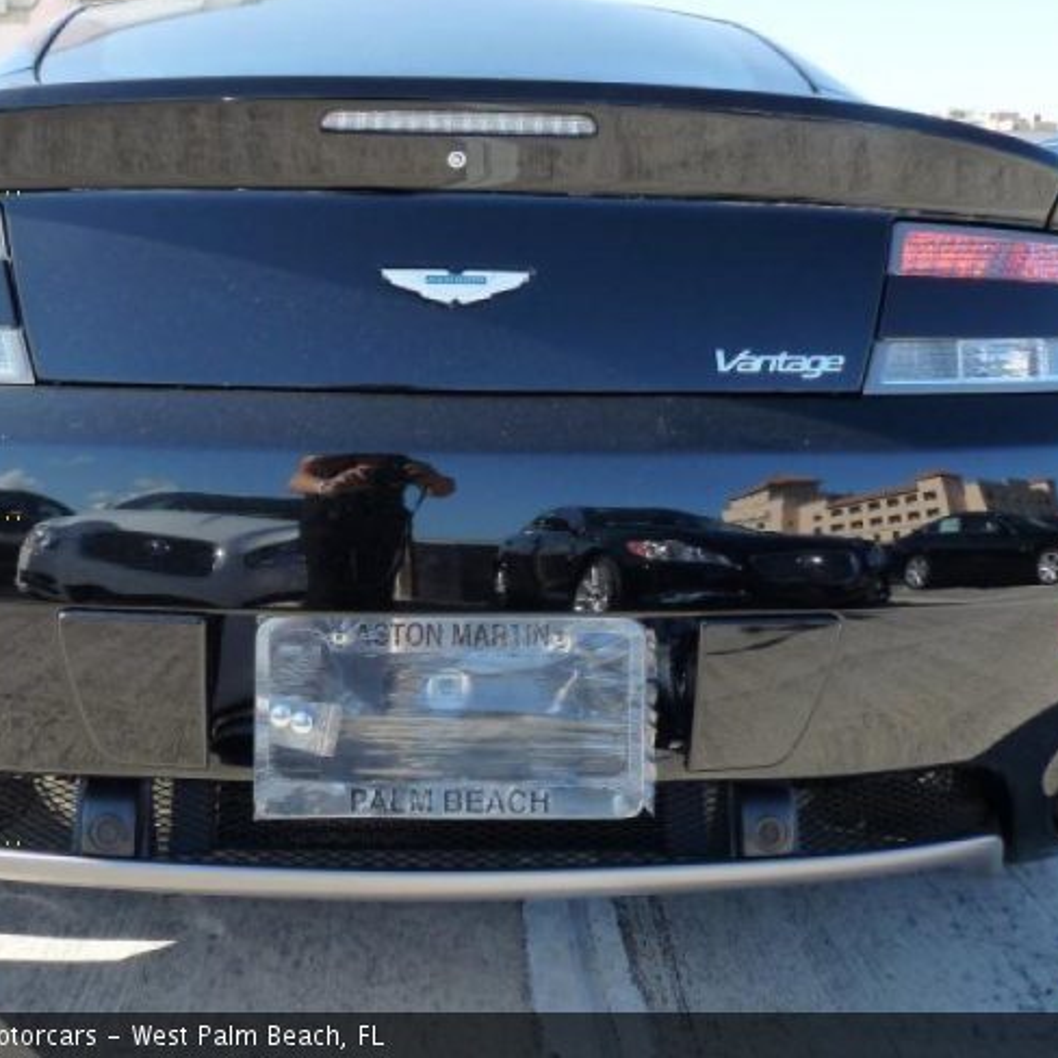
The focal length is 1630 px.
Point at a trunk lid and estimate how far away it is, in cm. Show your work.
Location: (434, 256)
Edge pixels: (18, 282), (876, 295)
Size in the image = sqrt((876 - 18)^2 + (295 - 282)^2) = 858 px
Actual size: about 84.0 cm
Depth = focal length * actual size / size in the image = 1630 * 84.0 / 858 = 159.6 cm
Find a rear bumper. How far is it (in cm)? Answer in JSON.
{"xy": [510, 473], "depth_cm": 153.2}
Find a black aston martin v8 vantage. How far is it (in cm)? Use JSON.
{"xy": [402, 467], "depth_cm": 153.0}
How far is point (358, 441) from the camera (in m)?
1.532
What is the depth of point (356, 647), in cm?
155.2
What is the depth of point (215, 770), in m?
1.566
